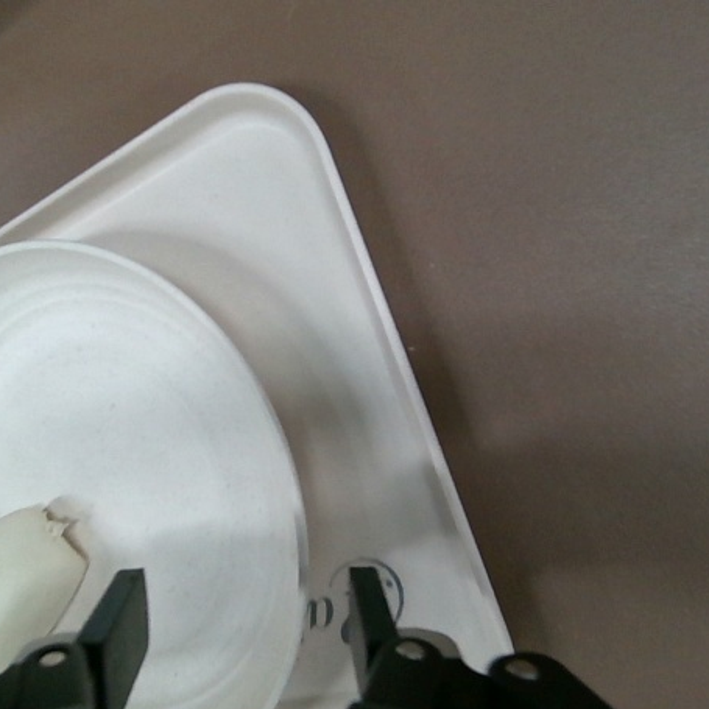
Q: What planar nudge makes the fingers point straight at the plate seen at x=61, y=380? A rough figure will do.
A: Left 8 centimeters, up 5 centimeters
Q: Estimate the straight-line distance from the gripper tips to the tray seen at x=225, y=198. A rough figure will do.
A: 12 centimeters
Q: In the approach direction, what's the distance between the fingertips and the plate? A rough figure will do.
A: 8 centimeters
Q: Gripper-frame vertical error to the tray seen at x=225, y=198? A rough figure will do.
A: Up 11 centimeters
